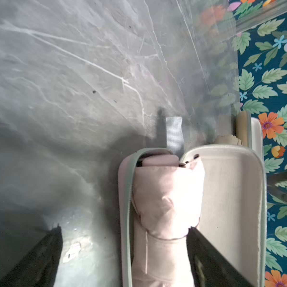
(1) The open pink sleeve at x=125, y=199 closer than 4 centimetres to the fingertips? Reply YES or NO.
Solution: YES.
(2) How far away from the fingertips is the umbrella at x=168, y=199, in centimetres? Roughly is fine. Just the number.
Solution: 4
